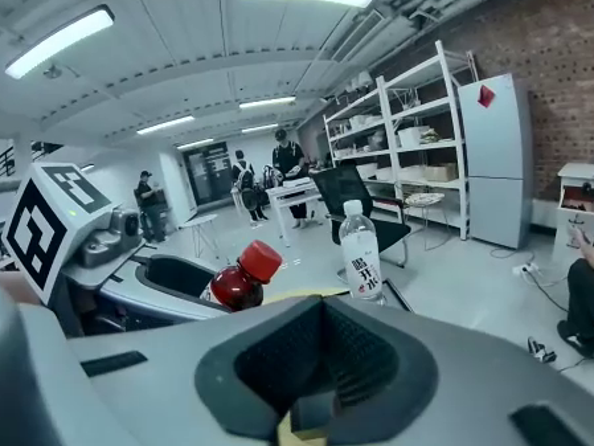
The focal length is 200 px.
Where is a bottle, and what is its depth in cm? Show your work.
Location: (359, 241)
Opposite edges: (344, 256), (378, 250)
Span in the image = √((378 - 344)² + (256 - 250)²) = 35 px
True span ≈ 5.9 cm
Depth = focal length × true span / span in the image = 200 × 5.9 / 35 = 33.7 cm
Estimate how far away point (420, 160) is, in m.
2.881
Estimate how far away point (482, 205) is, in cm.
160.4
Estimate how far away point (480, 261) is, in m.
1.461
